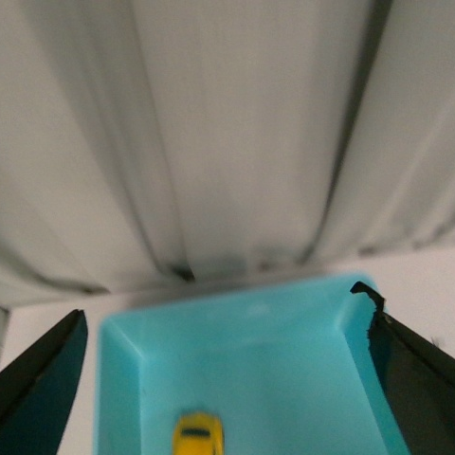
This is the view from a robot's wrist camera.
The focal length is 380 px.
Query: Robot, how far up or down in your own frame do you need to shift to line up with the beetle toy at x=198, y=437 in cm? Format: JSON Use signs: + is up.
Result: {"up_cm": -25.4}
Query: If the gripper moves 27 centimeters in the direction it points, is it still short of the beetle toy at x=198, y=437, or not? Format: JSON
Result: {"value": false}
